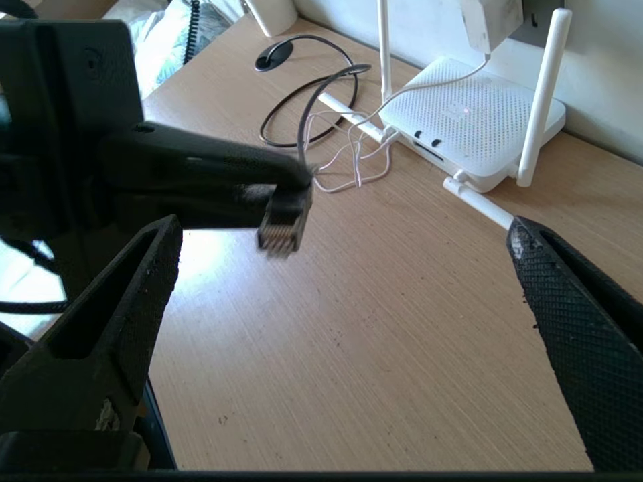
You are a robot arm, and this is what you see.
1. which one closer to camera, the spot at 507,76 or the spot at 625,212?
spot at 625,212
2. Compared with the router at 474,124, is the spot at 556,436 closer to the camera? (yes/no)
Yes
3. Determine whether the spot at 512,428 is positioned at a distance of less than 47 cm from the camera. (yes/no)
Yes
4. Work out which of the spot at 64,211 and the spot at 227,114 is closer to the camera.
spot at 64,211
